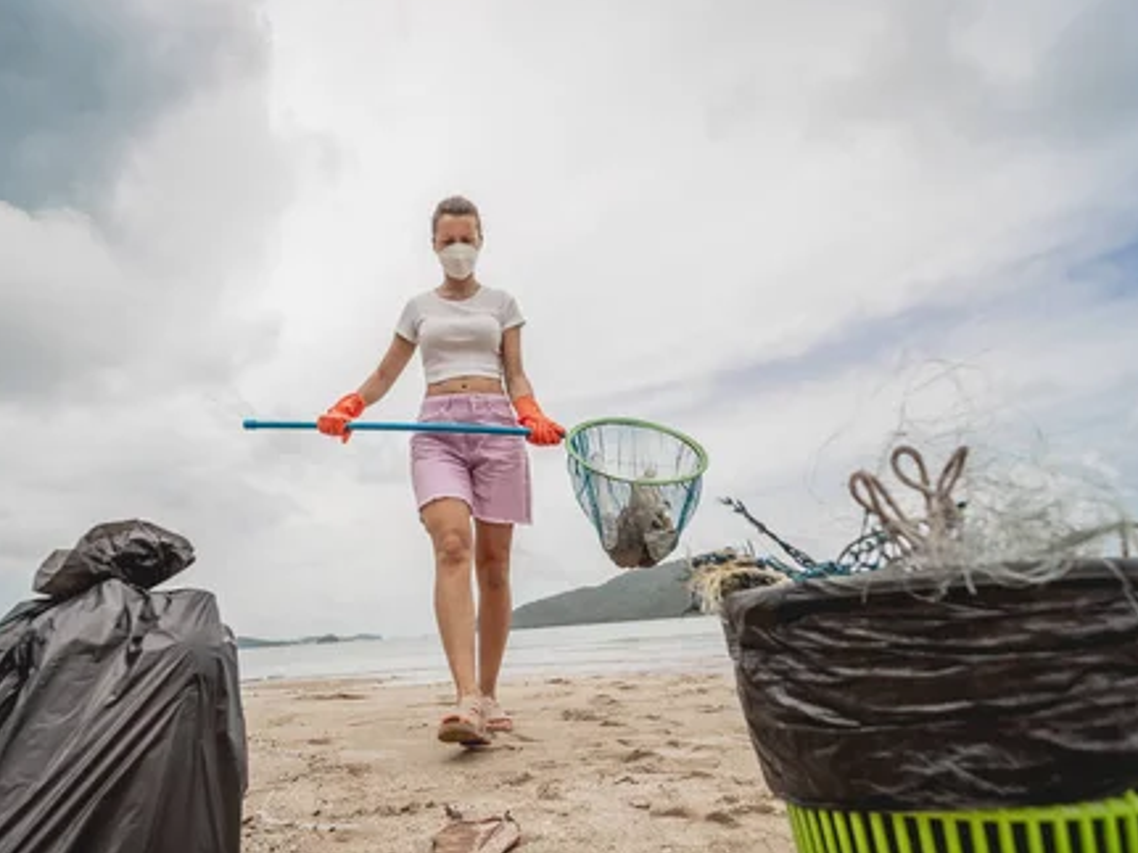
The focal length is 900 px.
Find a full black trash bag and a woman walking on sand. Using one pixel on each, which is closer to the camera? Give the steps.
Full black trash bag: pixel (59, 796), depth ≈ 115.1 cm
Woman walking on sand: pixel (463, 463), depth ≈ 246.4 cm
Compare the depths: 115.1 < 246.4
Closer to the camera: full black trash bag
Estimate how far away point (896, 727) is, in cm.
96.4
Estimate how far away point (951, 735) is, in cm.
95.1
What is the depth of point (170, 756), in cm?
119.4
